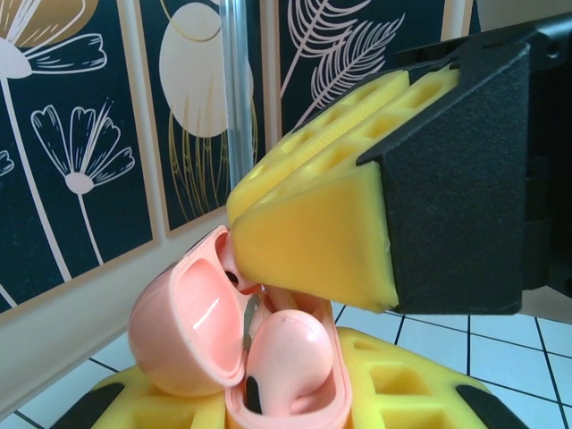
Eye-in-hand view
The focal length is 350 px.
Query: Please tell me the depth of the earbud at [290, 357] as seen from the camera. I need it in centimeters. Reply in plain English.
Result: Relative to the camera, the earbud at [290, 357] sits at a depth of 5.9 cm.
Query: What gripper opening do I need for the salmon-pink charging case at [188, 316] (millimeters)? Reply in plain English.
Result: The salmon-pink charging case at [188, 316] is roughly 23 mm across.
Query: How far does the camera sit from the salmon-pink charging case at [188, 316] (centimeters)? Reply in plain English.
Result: The distance between the lens and the salmon-pink charging case at [188, 316] is 5.8 cm.
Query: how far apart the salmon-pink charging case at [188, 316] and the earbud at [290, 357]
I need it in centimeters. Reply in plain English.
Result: The real-world distance between the salmon-pink charging case at [188, 316] and the earbud at [290, 357] is approximately 1.8 cm.
